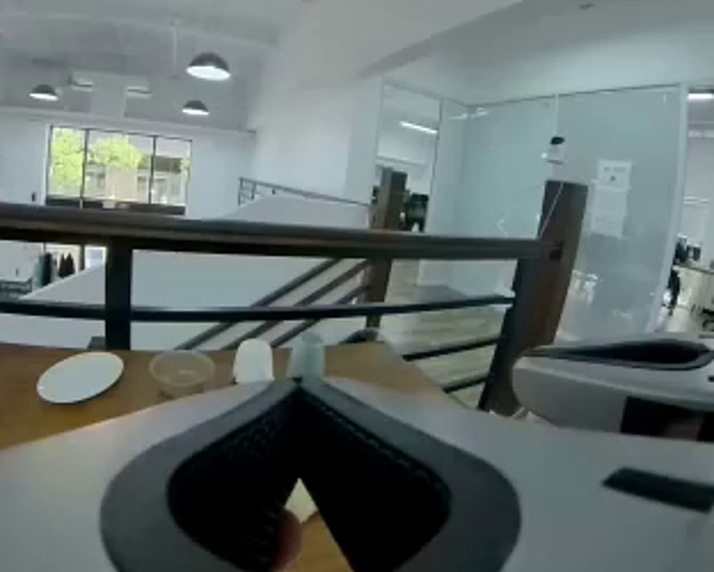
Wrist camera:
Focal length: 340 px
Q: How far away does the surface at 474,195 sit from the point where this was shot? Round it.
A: approx. 173 in
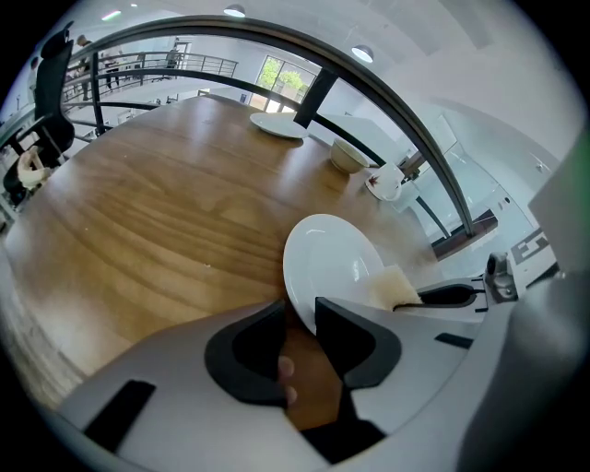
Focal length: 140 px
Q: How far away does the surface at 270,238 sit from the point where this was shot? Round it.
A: approx. 5 in
